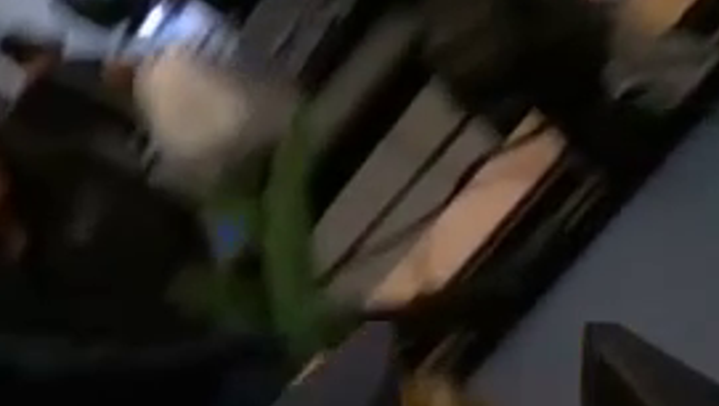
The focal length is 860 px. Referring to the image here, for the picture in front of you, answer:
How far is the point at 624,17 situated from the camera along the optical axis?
66.4 centimetres

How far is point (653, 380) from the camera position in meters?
0.086

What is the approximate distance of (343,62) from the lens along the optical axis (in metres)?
0.960

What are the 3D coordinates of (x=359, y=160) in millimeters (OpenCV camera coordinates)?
(2, -43, 888)

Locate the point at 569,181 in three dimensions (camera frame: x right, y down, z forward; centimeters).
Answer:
(14.9, -1.5, 60.3)

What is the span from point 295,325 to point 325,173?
0.522 meters

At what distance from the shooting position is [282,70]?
3.412ft

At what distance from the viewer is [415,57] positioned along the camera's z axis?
2.846 feet

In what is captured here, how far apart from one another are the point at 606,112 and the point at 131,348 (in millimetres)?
338

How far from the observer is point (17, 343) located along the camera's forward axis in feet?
1.740

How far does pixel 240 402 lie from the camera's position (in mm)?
582

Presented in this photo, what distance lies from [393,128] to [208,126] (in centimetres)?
58.0

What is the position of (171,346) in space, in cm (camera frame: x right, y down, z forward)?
(-11.7, 9.0, 55.2)

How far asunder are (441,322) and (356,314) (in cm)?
5.7

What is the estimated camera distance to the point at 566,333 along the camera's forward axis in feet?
1.748

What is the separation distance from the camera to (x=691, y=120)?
54.7 cm
